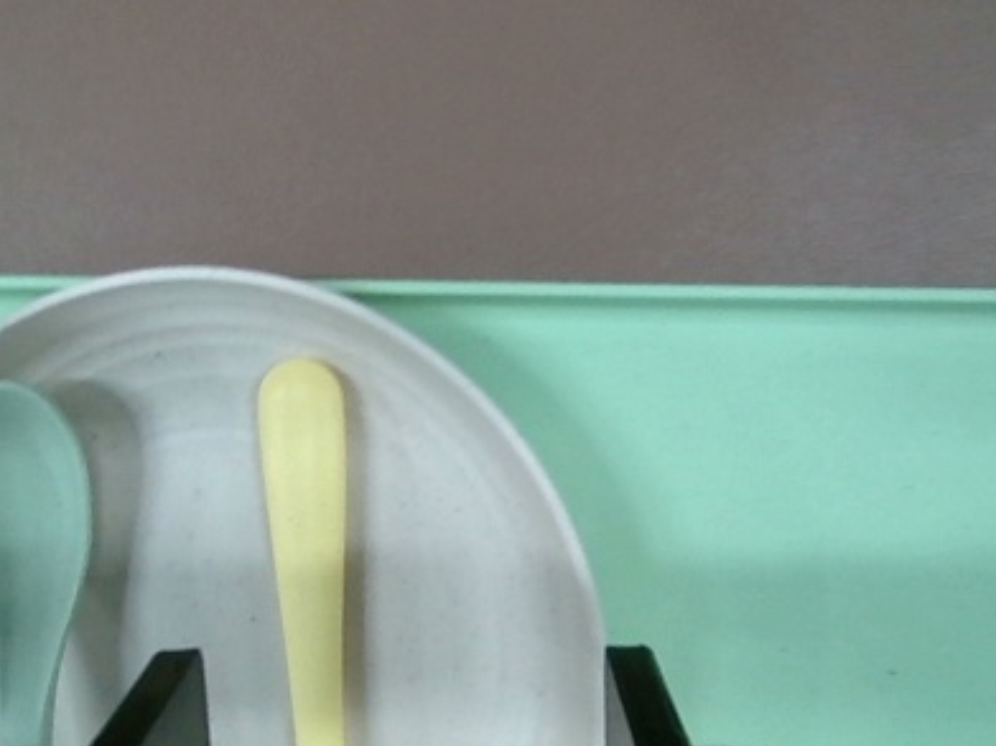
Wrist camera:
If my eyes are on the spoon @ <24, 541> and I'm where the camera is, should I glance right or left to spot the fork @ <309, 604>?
right
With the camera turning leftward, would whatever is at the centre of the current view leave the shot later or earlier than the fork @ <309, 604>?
earlier
